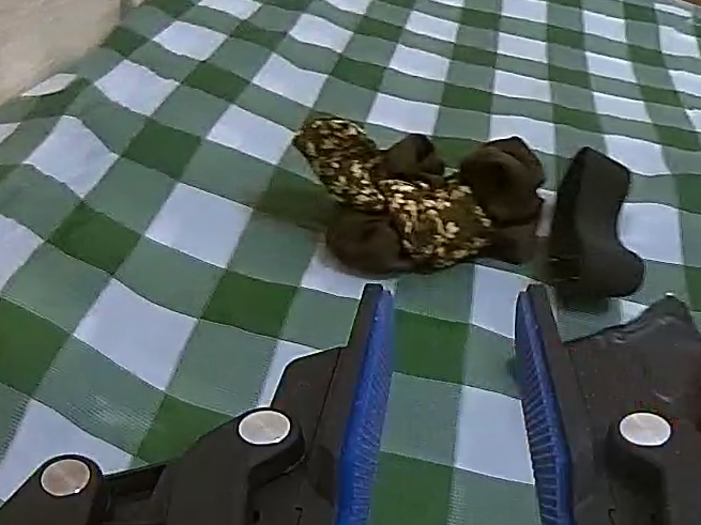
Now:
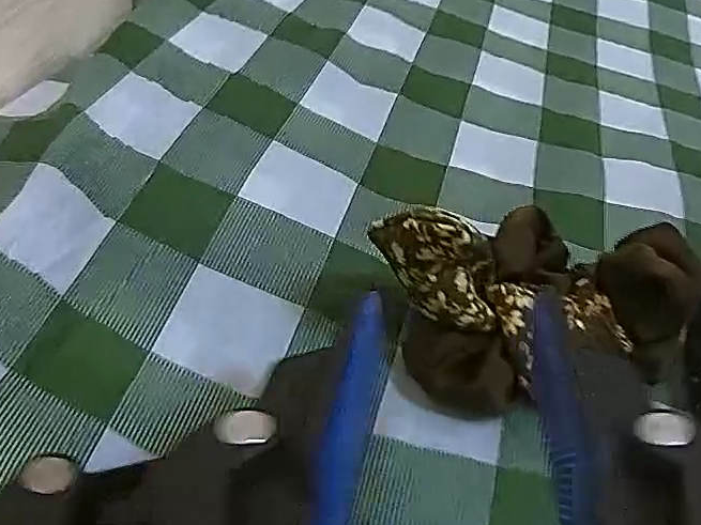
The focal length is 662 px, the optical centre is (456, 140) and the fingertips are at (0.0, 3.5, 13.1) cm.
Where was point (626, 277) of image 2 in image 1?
[477, 166]
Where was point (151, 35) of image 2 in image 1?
[138, 35]
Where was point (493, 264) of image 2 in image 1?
[383, 163]
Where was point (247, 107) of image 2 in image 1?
[212, 83]
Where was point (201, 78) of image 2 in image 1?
[177, 64]
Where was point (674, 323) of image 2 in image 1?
[524, 208]
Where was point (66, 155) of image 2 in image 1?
[81, 112]
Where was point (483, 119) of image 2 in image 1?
[395, 91]
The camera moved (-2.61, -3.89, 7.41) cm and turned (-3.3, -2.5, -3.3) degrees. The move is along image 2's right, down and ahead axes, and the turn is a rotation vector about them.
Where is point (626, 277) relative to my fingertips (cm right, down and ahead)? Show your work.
In image 1: (477, 166)
Lens distortion: small
Corrected for the turn = (477, 166) rotated by (3.3, 2.5, 3.3) degrees = (506, 130)
Shift in y = 130 - 277 = -147 px
Pixels from centre = 130 - 140 = -10 px
Depth = (focal length * move down - pixels from centre * move ahead) / shift = (662 * (-3.89) - (-10) * 7.41) / (-147) = (-2575.18 - (-74.1)) / (-147) = -2501.08 / (-147) = 17.0 cm
Right of the camera ~ 4.6 cm
Down from the camera ~ 3.7 cm
From the fingertips = (right, down, depth) - fingertips = (4.6, 3.7, 17.0) - (0.0, 3.5, 13.1) = (4.6, 0.2, 3.9) cm
Between the fingers? no
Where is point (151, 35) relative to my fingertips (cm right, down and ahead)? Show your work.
In image 1: (138, 35)
Lens distortion: too large to triangulate
Depth ~ 23.3 cm
Right of the camera ~ -11.7 cm
Down from the camera ~ -4.0 cm
From the fingertips = (right, down, depth) - fingertips = (-11.7, -4.0, 23.3) - (0.0, 3.5, 13.1) = (-11.7, -7.5, 10.2) cm
Between the fingers? no
